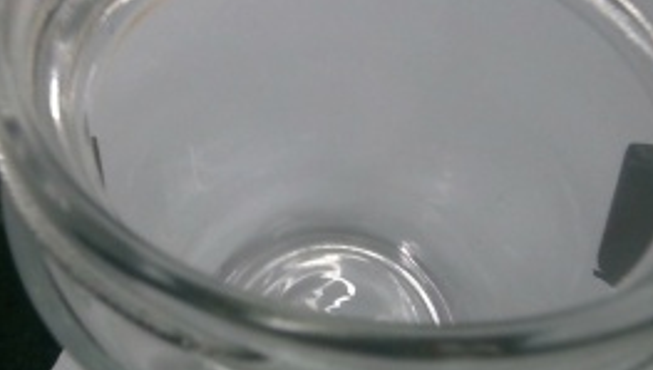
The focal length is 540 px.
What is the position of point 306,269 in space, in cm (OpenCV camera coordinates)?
(-0.5, 2.1, 13.5)

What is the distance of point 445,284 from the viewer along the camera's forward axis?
136 mm

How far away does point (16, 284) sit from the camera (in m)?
0.07

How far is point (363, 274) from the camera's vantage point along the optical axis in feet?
0.44

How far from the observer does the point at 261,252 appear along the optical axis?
0.14 metres

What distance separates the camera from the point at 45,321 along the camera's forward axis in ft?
0.24

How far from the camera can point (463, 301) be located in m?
0.13

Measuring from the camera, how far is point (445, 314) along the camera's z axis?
5.13 inches

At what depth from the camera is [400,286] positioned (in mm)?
134

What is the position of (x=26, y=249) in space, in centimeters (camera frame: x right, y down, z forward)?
(-4.2, 0.9, 7.4)

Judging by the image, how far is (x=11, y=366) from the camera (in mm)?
70
